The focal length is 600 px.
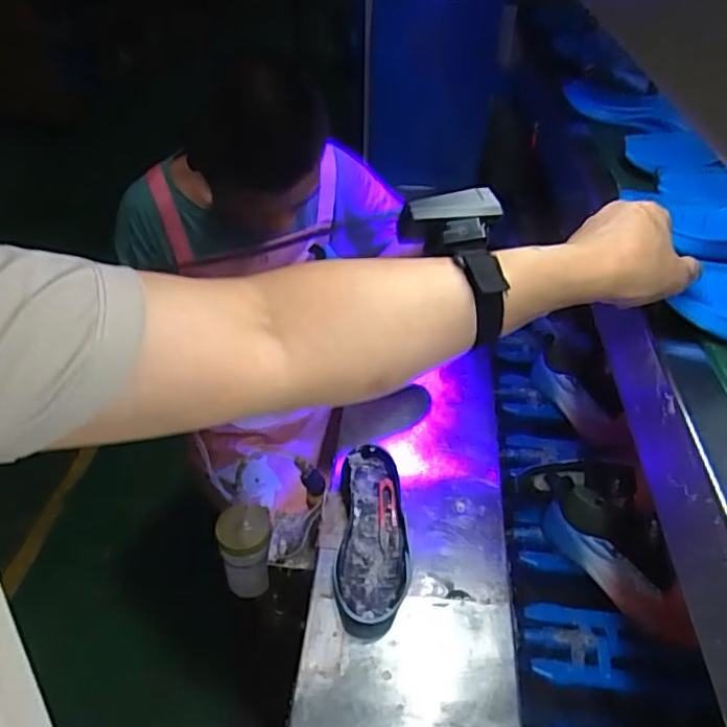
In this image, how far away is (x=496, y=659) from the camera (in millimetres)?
671

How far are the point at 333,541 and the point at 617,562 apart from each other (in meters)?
0.35

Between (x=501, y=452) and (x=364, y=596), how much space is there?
345 millimetres

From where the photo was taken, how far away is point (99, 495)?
5.625 feet

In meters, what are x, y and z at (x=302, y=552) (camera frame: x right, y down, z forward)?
(-0.083, 0.257, 0.815)

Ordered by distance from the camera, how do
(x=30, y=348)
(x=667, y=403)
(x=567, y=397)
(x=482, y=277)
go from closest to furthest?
(x=30, y=348) < (x=482, y=277) < (x=667, y=403) < (x=567, y=397)

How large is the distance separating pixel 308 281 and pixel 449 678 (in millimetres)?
504

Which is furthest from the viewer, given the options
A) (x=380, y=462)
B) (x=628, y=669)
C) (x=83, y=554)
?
(x=83, y=554)

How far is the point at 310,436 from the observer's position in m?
1.12

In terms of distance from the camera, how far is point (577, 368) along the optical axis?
982mm

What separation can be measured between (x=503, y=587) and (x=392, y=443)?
0.856 ft

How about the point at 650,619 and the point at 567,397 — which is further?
the point at 567,397

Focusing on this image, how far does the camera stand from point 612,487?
80.8 centimetres

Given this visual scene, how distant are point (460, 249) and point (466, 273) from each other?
2.3cm

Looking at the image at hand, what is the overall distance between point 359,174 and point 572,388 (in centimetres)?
50.9

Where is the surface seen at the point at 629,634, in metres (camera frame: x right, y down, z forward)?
(0.327, 0.333, 0.736)

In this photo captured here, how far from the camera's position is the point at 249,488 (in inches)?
42.05

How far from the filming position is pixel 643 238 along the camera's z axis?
0.43 m

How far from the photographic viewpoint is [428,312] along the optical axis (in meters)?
0.37

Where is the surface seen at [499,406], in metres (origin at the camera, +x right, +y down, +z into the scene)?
(0.235, 0.075, 1.031)

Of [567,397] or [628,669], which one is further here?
[567,397]

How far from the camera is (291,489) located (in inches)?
42.17

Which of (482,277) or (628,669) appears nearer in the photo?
(482,277)
